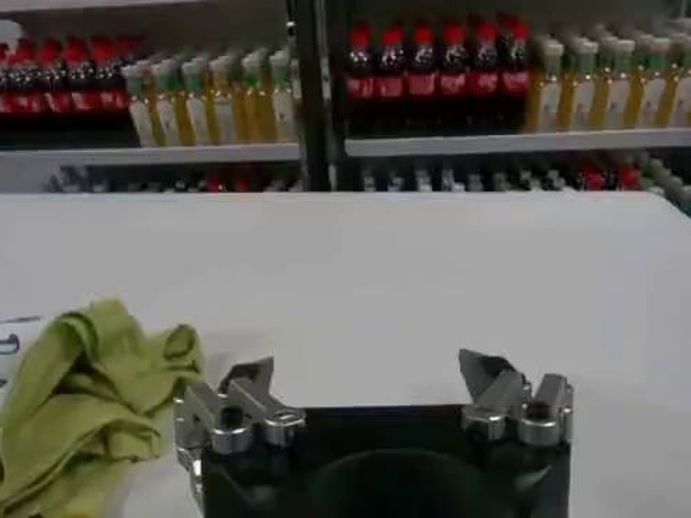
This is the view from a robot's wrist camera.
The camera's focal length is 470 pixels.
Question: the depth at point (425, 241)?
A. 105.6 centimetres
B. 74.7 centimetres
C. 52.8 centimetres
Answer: C. 52.8 centimetres

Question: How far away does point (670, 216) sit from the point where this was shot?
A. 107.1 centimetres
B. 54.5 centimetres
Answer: B. 54.5 centimetres

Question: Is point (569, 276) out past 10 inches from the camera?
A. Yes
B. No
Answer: A. Yes

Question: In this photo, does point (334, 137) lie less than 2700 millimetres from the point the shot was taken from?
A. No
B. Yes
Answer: B. Yes

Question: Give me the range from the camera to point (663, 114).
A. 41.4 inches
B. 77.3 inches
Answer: A. 41.4 inches

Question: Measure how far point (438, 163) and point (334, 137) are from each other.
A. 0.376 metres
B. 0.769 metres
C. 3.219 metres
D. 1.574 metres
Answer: A. 0.376 metres

